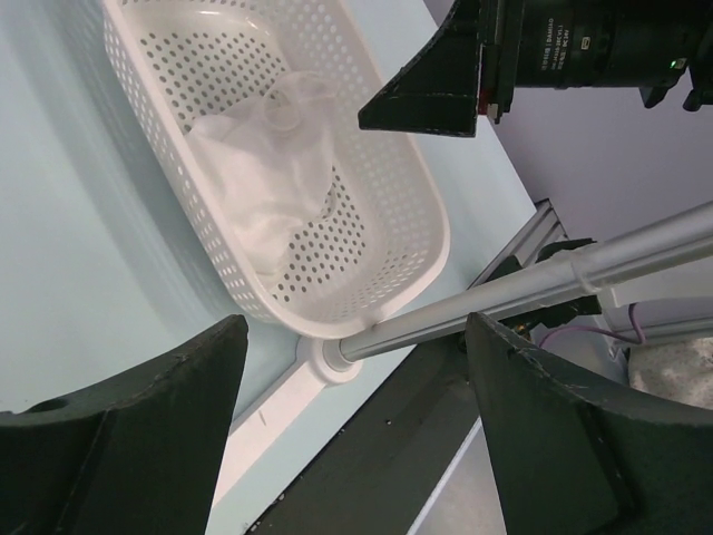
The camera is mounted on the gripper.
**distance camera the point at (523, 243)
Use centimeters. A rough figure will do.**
around 70 cm

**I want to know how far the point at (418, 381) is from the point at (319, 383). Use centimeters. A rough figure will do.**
around 14 cm

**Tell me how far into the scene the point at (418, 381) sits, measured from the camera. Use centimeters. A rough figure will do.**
around 48 cm

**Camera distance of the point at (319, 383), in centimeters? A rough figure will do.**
around 38 cm

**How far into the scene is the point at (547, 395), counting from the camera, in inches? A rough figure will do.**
around 3 in

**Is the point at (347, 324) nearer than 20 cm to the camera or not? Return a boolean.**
false

